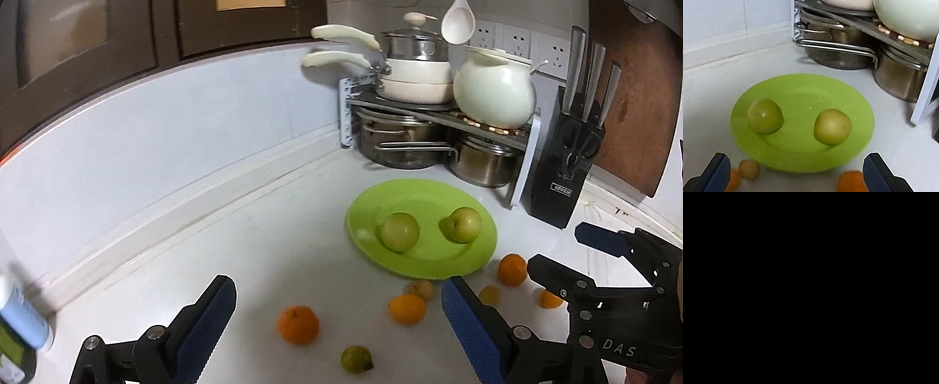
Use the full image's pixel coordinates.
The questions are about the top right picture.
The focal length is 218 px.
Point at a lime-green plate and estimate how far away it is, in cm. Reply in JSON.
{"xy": [850, 96], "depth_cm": 36.7}
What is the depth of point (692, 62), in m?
0.48
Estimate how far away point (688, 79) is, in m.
0.45
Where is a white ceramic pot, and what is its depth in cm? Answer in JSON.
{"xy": [917, 3], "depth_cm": 24.8}
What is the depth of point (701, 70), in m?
0.48
